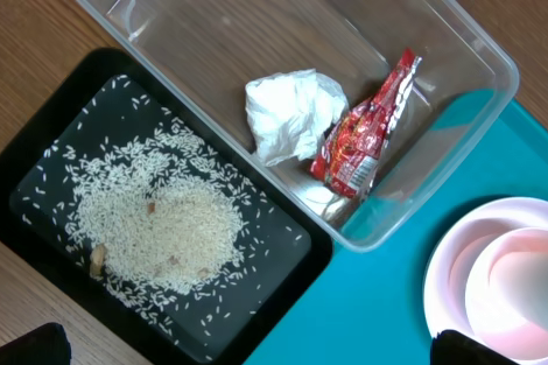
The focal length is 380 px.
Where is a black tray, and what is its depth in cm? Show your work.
Position in the image: (265, 293)
Edge pixels: (31, 120), (271, 327)
Span in the image = √((271 - 31)² + (327 - 120)²) = 317 px
Actual span ≈ 27.7 cm
Depth = focal length · actual span / span in the image = 380 · 27.7 / 317 = 33.2 cm
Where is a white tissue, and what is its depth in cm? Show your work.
Position in the image: (295, 100)
Edge pixels: (249, 124), (347, 105)
Span in the image = √((347 - 249)² + (124 - 105)²) = 100 px
Actual span ≈ 8.5 cm
Depth = focal length · actual span / span in the image = 380 · 8.5 / 100 = 32.3 cm
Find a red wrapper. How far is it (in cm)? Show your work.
Position in the image: (345, 163)
Edge pixels: (332, 190), (412, 52)
Span in the image = √((412 - 332)² + (190 - 52)²) = 160 px
Actual span ≈ 13.4 cm
Depth = focal length · actual span / span in the image = 380 · 13.4 / 160 = 31.8 cm
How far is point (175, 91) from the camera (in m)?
0.285
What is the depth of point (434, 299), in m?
0.357
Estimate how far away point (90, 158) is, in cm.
35.0
